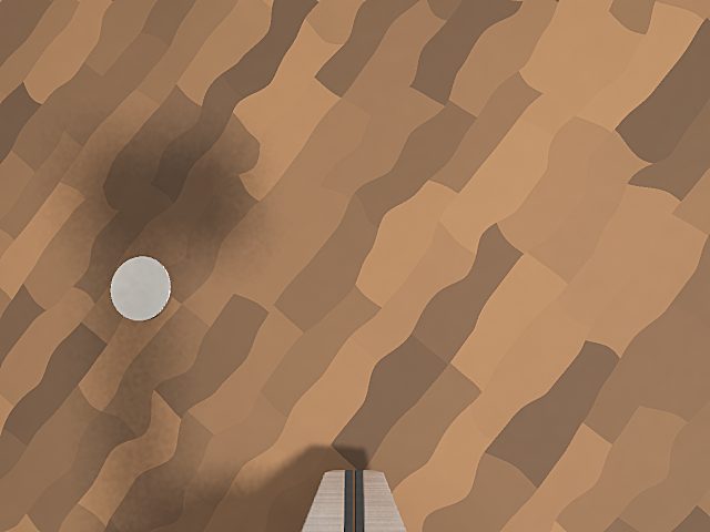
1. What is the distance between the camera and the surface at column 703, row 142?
Along the camera's viewing axis, the surface at column 703, row 142 is 136 mm out.
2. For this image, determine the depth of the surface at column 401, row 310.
The surface at column 401, row 310 has a depth from the camera of 143 mm.
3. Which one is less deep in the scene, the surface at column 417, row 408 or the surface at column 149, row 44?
Measured from the camera, the closer of the surface at column 417, row 408 and the surface at column 149, row 44 is the surface at column 417, row 408.
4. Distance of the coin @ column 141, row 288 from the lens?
In this image, the depth of the coin @ column 141, row 288 is roughly 154 mm.
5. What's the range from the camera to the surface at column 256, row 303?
The surface at column 256, row 303 has a depth from the camera of 150 mm.
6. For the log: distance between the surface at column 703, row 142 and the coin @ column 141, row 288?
The segment joining the surface at column 703, row 142 and the coin @ column 141, row 288 has a length of 174 mm.
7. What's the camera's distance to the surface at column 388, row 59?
The surface at column 388, row 59 appears at a camera distance of 152 mm.
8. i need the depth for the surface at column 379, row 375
The z-distance from the camera to the surface at column 379, row 375 is 142 mm.
